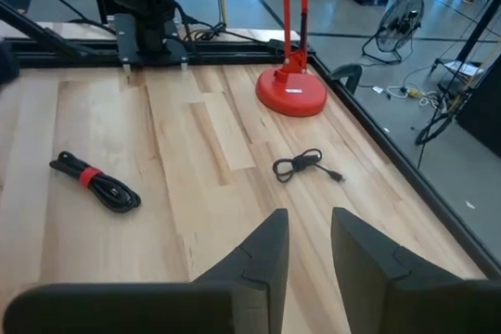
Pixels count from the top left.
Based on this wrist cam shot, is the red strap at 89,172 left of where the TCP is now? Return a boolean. true
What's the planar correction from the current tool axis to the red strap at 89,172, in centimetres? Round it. left by 25 centimetres, then down by 8 centimetres
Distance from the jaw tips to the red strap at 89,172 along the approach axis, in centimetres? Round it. 25 centimetres
